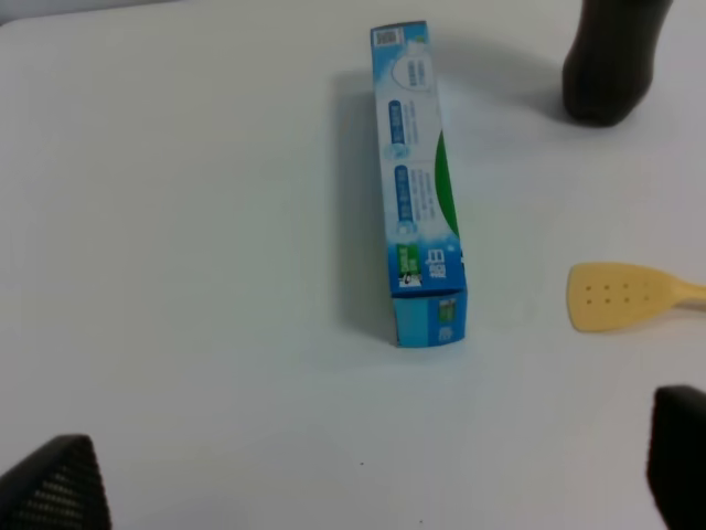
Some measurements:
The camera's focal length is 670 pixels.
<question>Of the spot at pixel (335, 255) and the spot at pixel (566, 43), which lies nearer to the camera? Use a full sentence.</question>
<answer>Measured from the camera, the closer of the spot at pixel (335, 255) and the spot at pixel (566, 43) is the spot at pixel (335, 255).</answer>
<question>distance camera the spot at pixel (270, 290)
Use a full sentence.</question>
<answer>The spot at pixel (270, 290) is at a depth of 45.9 centimetres.</answer>
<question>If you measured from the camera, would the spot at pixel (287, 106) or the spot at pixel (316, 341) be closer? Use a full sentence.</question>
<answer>In the comparison between the spot at pixel (287, 106) and the spot at pixel (316, 341), the closer to the camera is the spot at pixel (316, 341).</answer>
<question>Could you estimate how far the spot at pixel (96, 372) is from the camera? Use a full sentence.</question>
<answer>From the lens, the spot at pixel (96, 372) is about 43.1 centimetres away.</answer>
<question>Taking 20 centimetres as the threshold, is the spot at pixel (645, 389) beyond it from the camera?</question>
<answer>yep</answer>
